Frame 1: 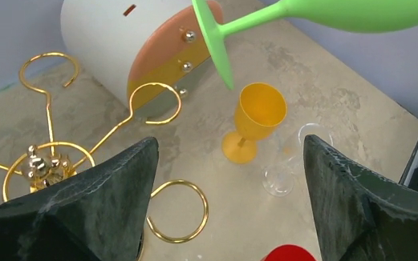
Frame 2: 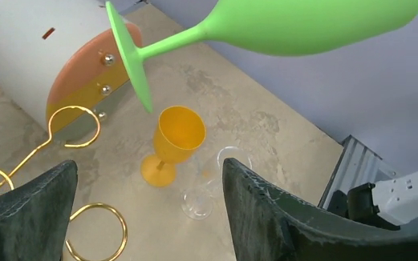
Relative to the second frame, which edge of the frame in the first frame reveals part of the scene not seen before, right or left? left
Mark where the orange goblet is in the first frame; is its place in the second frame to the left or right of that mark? left
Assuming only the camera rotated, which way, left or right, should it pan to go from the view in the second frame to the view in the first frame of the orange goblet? left
